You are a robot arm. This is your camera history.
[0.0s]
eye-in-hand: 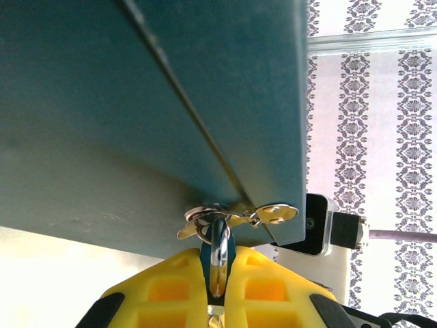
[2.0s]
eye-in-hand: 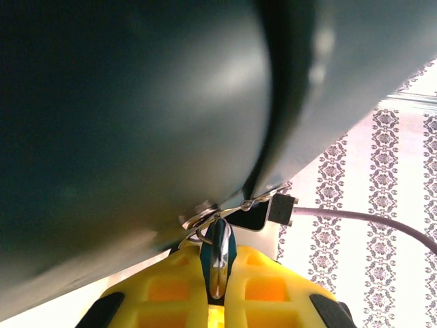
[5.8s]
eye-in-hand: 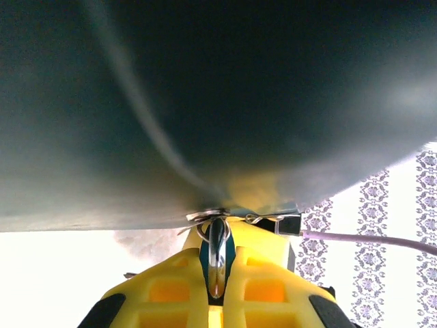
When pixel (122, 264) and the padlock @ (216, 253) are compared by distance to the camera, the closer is the padlock @ (216, 253).
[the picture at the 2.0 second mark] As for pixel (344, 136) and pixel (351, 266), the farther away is pixel (344, 136).
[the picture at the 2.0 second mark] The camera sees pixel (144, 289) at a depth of 0.066 m.
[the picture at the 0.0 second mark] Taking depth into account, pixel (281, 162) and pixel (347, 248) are 0.147 m apart.
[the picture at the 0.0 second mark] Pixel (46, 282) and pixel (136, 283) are 0.091 m apart.
